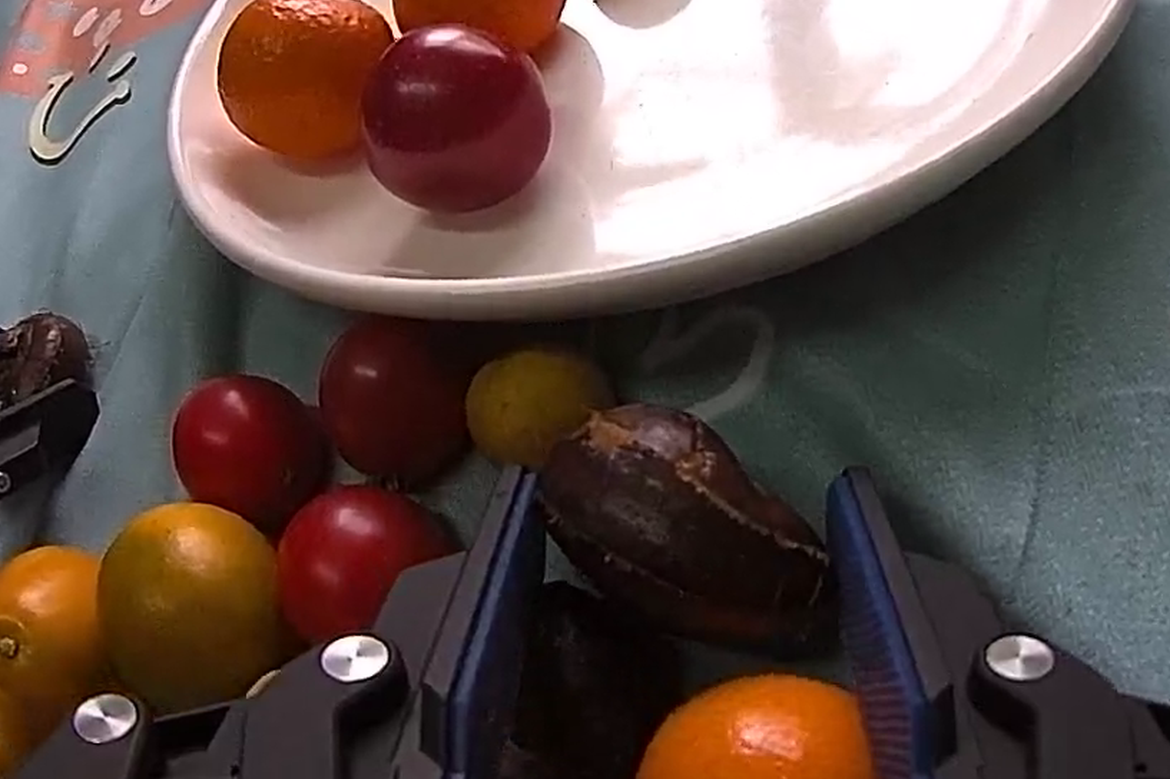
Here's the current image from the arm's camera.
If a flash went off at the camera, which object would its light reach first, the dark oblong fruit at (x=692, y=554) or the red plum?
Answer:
the dark oblong fruit
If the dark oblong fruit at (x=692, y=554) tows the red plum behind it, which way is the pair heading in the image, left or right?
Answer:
right
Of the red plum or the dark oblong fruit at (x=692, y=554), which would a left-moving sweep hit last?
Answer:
the red plum
